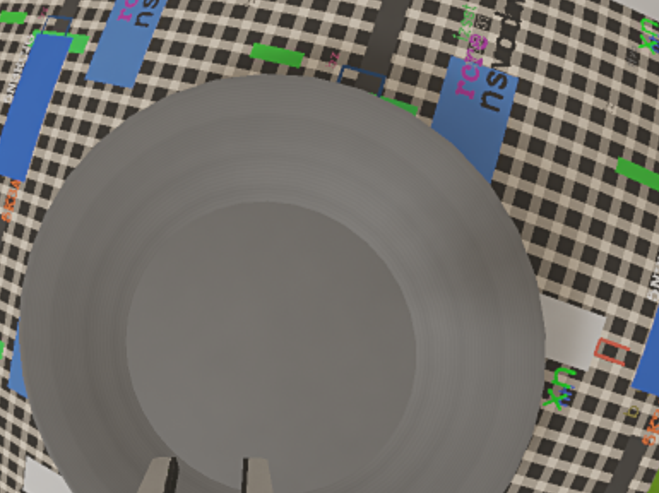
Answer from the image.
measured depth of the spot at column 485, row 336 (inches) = 7
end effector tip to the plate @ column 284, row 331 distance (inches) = 3
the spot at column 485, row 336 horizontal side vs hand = right
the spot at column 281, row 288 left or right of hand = right
